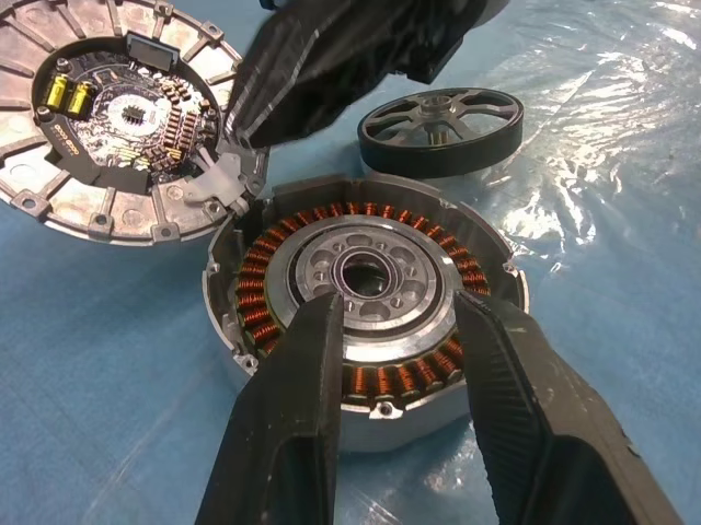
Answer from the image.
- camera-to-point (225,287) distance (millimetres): 127
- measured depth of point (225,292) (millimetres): 126
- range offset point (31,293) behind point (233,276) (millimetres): 25
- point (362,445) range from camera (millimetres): 113
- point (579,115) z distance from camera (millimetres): 296
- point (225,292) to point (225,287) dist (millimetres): 2
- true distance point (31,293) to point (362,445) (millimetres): 134
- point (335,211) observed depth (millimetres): 153
